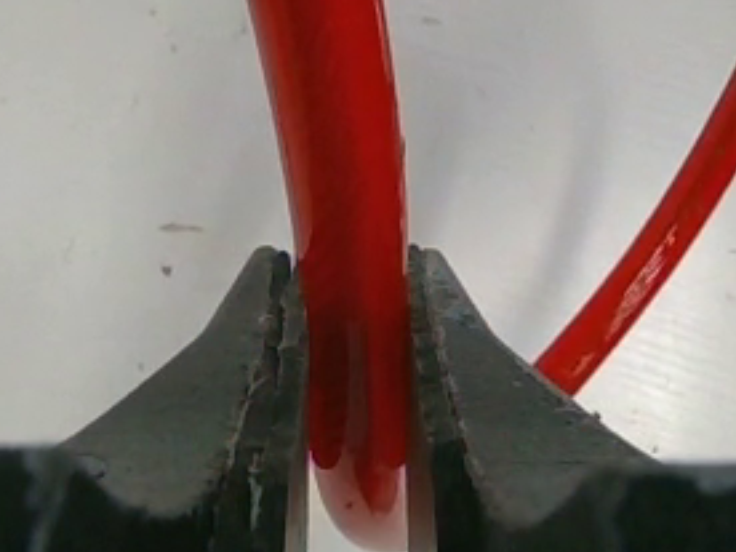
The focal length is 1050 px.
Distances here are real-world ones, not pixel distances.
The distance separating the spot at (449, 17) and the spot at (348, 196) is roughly 13 inches.
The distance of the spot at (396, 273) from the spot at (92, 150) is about 12 inches.
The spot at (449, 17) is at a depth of 16 inches.
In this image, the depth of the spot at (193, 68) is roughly 16 inches.
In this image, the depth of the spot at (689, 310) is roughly 16 inches.
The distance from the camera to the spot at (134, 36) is 16 inches.
